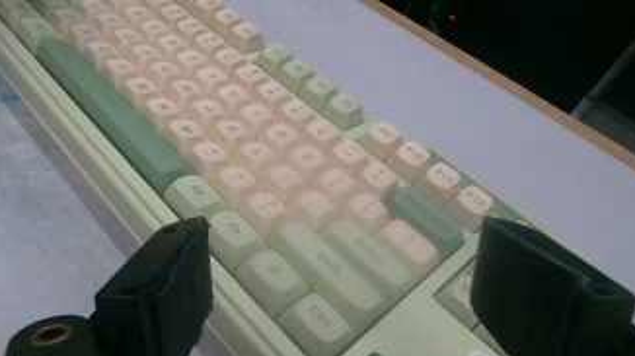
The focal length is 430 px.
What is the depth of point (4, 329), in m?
0.142
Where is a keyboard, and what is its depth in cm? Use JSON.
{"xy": [217, 131], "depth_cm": 19.7}
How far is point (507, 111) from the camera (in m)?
0.376
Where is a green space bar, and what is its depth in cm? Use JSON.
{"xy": [141, 144], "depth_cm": 17.9}
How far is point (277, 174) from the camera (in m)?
0.186
